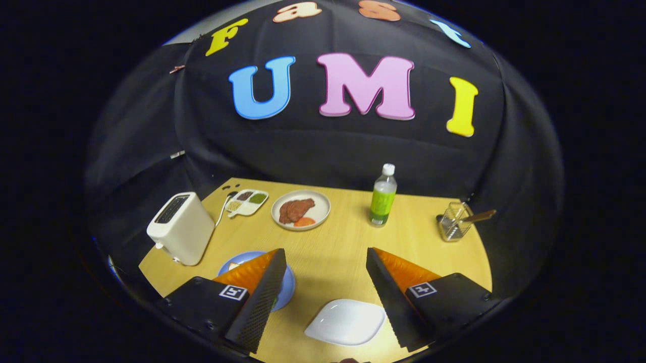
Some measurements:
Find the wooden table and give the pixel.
x=333, y=252
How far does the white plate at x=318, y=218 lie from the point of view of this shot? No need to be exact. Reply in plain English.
The range from the camera to the white plate at x=318, y=218 is 52 centimetres.
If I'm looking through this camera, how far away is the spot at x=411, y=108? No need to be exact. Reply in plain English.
The distance between the lens and the spot at x=411, y=108 is 46 centimetres.
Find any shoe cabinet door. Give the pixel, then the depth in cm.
The camera can't see the shoe cabinet door from here.
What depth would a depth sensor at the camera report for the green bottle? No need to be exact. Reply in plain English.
From the viewpoint of this photo, the green bottle is 40 centimetres away.
